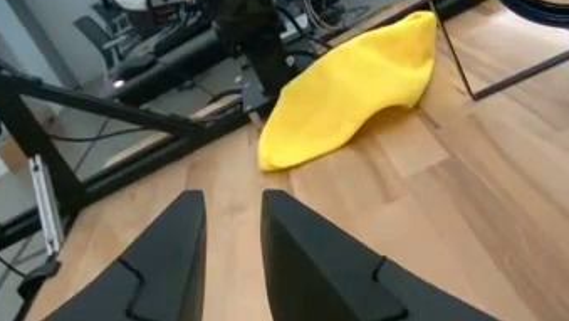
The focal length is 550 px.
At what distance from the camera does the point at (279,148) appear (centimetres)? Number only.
61.5

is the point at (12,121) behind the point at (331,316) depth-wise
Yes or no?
Yes.

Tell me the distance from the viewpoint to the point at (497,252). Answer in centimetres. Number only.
36.4

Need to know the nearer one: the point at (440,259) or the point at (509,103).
point at (440,259)

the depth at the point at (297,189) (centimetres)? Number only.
54.7

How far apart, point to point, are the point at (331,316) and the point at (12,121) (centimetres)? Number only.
77.5

